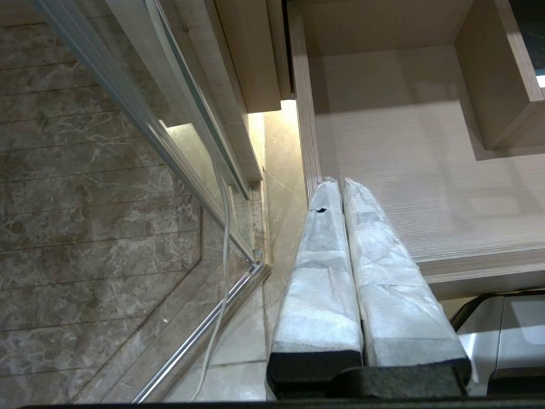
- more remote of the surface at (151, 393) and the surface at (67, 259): surface at (67, 259)
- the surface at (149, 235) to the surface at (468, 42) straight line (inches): 25.9
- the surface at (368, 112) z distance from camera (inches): 21.3
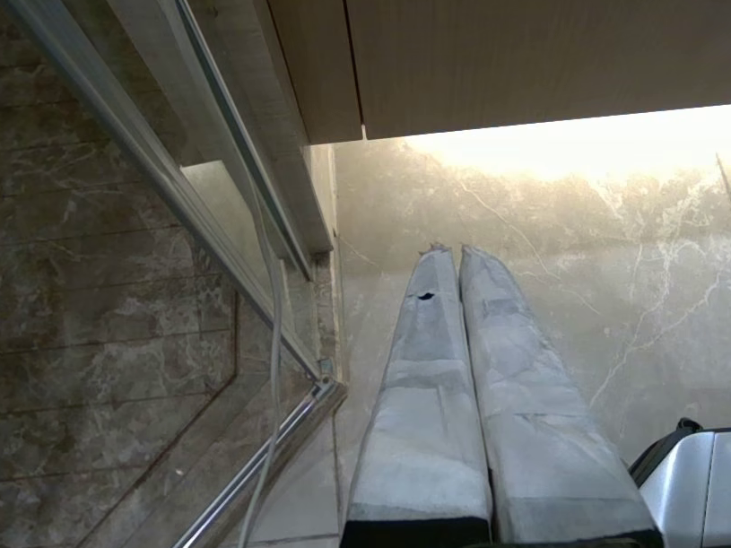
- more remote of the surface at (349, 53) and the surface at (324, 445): surface at (324, 445)
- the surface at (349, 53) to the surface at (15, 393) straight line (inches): 22.7
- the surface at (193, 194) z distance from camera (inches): 12.3
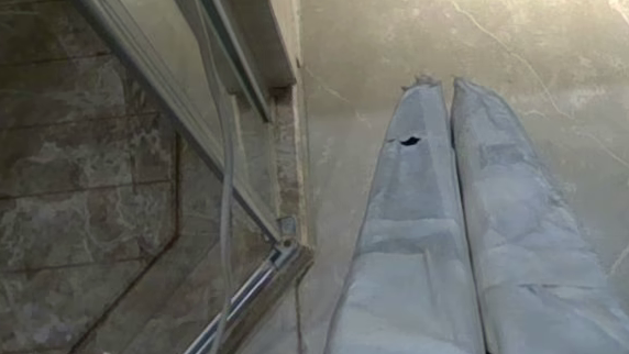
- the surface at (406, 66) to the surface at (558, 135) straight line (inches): 7.3
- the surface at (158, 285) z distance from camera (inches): 28.4
